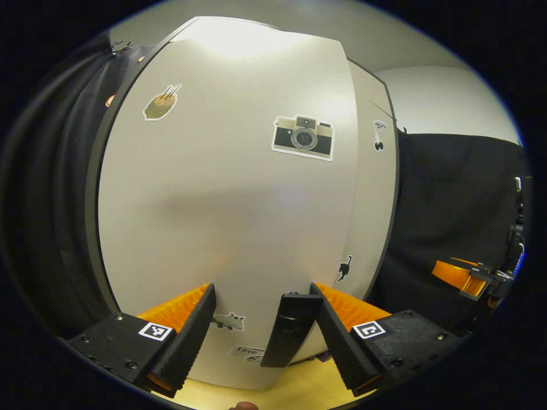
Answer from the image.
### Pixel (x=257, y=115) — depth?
roughly 0.122 m

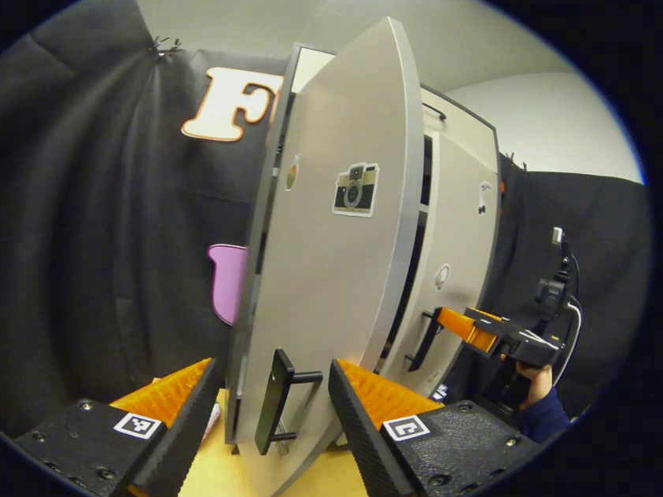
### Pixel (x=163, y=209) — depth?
roughly 0.583 m

